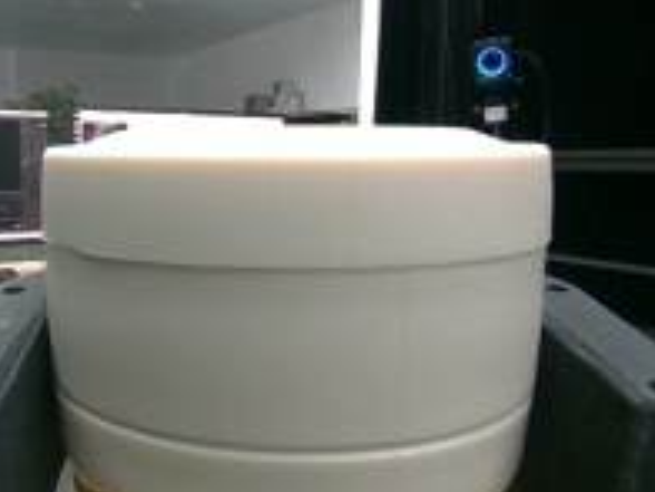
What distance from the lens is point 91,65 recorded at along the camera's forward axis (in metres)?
5.194

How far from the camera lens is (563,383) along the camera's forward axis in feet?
0.277

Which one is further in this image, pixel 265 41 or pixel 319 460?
pixel 265 41

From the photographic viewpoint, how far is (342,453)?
2.56 inches

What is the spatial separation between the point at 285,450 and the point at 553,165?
124.2cm

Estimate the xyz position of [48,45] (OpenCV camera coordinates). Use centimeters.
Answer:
(-199.4, -144.0, 496.5)

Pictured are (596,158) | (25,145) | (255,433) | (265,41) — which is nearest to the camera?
(255,433)

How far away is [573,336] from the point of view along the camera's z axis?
0.280ft

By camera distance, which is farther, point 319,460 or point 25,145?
point 25,145

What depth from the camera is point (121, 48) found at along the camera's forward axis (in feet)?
16.727

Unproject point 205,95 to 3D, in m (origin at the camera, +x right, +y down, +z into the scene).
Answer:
(-0.921, -1.123, 5.359)

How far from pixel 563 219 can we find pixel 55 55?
466.7cm

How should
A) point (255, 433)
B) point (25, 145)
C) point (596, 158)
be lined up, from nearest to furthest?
point (255, 433) < point (596, 158) < point (25, 145)

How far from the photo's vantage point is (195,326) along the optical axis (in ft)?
0.206

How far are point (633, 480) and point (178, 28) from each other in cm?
501.1

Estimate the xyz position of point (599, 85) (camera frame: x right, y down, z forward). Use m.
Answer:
(0.411, -0.247, 1.194)

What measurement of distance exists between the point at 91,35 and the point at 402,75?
4.067 m

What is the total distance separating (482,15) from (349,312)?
1.345 meters

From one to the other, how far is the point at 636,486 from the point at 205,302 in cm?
4.6

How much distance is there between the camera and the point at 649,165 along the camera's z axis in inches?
44.32

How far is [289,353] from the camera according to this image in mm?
63

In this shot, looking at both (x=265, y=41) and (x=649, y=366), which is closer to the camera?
(x=649, y=366)

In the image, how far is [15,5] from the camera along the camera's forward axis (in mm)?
4224
